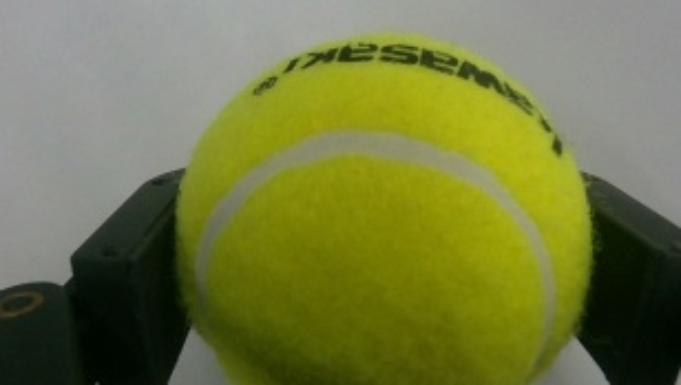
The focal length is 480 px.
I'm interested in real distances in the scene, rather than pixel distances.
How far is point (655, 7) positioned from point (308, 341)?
13.3cm

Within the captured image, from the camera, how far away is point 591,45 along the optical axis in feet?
0.436

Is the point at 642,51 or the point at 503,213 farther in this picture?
the point at 642,51

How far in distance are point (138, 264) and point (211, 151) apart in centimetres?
2.0

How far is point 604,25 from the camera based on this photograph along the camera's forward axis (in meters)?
0.133

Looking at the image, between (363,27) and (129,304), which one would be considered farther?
(363,27)

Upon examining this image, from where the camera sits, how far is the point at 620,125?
130 mm

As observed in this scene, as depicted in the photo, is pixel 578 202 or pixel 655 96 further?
pixel 655 96

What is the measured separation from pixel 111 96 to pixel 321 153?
10.4 cm

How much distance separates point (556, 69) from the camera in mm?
133

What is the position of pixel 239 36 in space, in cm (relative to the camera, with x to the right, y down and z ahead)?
(-2.9, -4.5, 14.1)

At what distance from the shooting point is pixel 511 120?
6.9 cm

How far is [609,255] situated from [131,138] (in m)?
0.124

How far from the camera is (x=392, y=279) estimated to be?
0.206 ft

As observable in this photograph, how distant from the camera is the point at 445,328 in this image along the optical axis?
63 mm

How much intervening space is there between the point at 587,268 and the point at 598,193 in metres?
0.022

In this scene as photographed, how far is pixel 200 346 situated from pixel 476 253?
95 mm

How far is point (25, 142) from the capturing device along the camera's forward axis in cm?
14.2

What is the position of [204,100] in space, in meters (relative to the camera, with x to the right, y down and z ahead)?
(-0.039, -0.026, 0.139)

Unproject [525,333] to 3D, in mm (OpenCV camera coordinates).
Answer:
(25, 19, 65)

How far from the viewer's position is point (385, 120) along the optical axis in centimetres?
6.5
